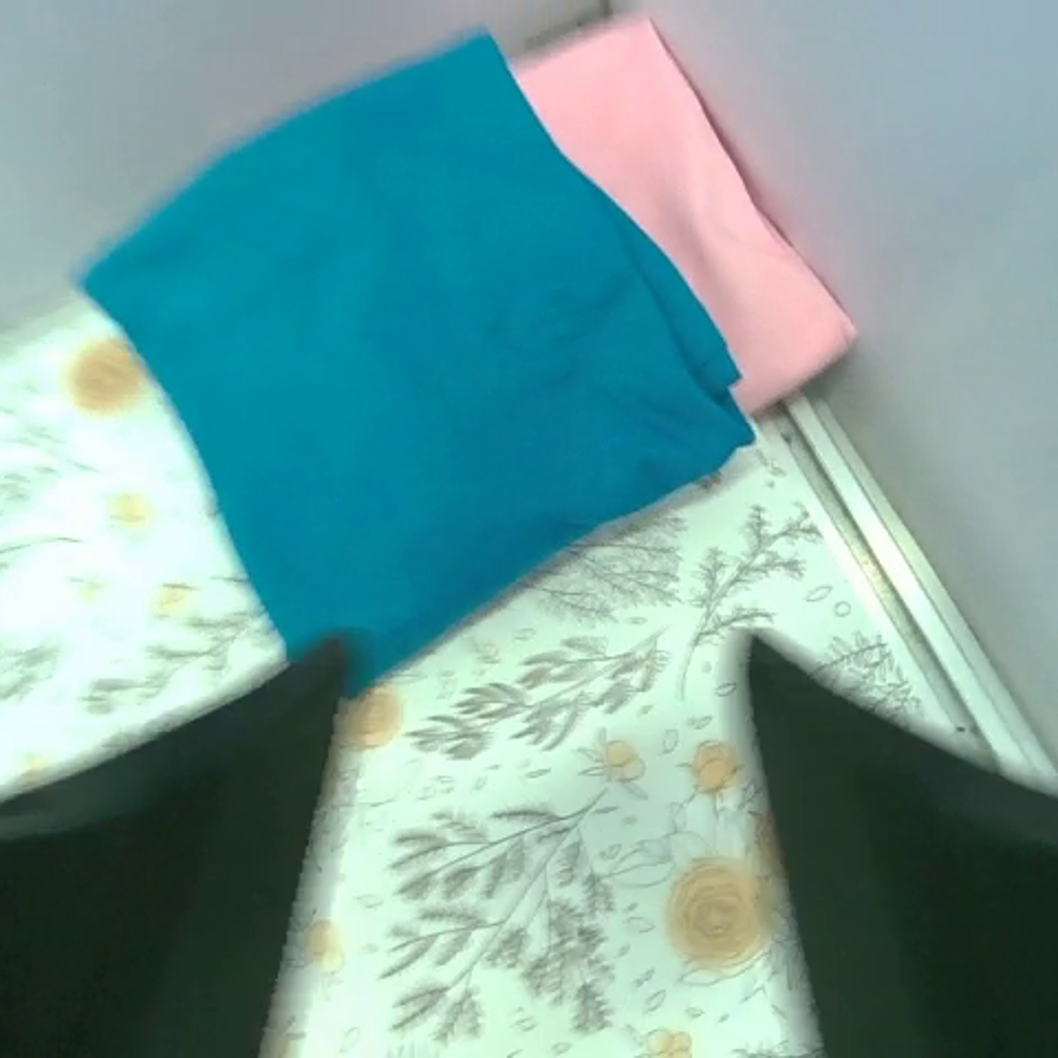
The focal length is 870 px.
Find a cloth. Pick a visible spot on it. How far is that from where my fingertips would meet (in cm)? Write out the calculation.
Where the fingertips would meet: pixel (543, 650), depth ≈ 14.9 cm
Cloth: pixel (402, 258), depth ≈ 34.1 cm
Forward = object depth - fingertip depth = 34.1 - 14.9 = 19.2 cm
Right of the fingertips ≈ -5.8 cm
Down from the fingertips ≈ -12.9 cm
Distance = sqrt(forward^2 + right^2 + down^2) = sqrt(19.2^2 + (-5.8)^2 + (-12.9)^2) = 23.8 cm
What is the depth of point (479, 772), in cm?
35.2
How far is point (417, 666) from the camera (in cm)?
36.3
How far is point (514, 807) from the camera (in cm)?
34.8
